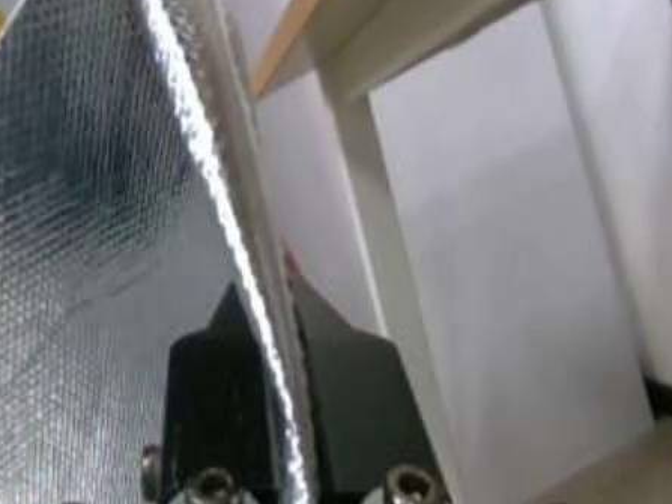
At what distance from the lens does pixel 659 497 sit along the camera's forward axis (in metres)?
1.31

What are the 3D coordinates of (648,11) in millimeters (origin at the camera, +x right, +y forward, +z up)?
(461, 1214, 270)

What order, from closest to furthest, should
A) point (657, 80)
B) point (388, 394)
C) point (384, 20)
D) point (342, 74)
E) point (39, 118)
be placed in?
point (388, 394) < point (39, 118) < point (384, 20) < point (342, 74) < point (657, 80)

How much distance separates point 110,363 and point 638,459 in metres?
1.41

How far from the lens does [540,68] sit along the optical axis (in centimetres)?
142.1

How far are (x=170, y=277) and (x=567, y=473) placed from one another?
1.41 metres

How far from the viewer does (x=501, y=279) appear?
4.638 feet

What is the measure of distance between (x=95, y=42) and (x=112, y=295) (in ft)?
0.14

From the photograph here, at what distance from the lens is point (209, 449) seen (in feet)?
0.33

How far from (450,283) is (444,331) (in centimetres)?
6.7

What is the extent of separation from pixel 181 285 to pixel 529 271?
132.3 centimetres

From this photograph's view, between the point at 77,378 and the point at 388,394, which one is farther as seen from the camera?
the point at 77,378

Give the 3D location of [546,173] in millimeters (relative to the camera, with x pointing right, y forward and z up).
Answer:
(372, 1429, 104)

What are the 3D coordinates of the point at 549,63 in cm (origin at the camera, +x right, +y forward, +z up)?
(37.5, 142.5, 25.2)

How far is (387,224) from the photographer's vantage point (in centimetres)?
89.8

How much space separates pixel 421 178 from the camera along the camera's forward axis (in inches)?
54.16

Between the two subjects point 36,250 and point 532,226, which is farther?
point 532,226

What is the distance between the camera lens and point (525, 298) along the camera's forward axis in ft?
4.67

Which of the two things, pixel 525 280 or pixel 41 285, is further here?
pixel 525 280

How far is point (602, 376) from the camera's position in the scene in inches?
57.59

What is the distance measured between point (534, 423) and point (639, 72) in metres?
0.49

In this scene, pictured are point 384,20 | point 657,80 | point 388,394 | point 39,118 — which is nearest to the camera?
point 388,394

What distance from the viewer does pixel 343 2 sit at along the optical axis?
0.53 meters
